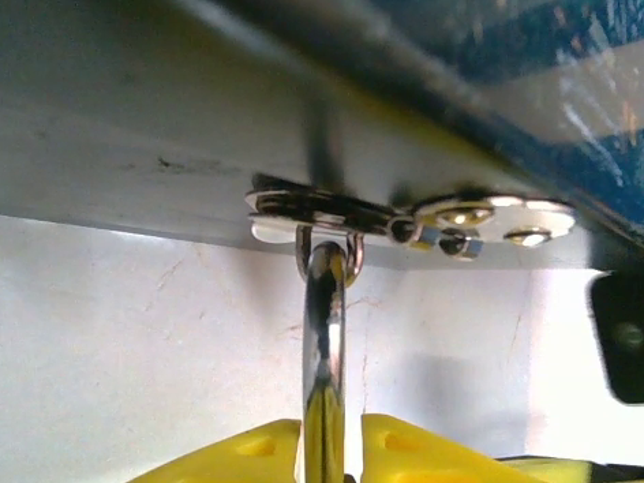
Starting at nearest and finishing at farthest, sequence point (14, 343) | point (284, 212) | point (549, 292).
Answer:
1. point (284, 212)
2. point (14, 343)
3. point (549, 292)

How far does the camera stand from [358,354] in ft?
0.54

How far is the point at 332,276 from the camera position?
7.2 cm

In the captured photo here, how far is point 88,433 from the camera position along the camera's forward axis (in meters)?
0.10

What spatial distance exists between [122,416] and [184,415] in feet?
0.05

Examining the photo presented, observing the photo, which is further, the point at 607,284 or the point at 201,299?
the point at 607,284

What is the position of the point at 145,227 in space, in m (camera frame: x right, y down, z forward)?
(-0.032, -0.003, 0.098)

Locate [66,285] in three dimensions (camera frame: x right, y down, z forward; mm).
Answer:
(-46, 8, 97)

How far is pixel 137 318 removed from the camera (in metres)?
0.11

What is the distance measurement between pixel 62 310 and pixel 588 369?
0.38 meters

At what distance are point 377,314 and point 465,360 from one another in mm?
72

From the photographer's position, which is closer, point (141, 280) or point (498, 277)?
point (141, 280)

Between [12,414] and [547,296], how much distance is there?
29.0 cm

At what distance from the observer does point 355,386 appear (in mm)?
164

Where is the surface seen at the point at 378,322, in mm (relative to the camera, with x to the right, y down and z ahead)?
(18, 26, 174)

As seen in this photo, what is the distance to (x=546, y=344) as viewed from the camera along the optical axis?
0.31 m

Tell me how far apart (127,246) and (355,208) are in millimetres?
56

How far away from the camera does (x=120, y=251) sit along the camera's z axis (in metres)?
0.10

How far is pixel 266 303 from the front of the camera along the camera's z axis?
13.6 cm

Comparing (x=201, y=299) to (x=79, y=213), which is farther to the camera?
(x=201, y=299)

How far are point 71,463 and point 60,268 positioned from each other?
0.04 m

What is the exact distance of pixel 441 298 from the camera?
0.686 feet

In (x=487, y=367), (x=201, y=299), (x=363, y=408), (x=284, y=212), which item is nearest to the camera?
(x=284, y=212)
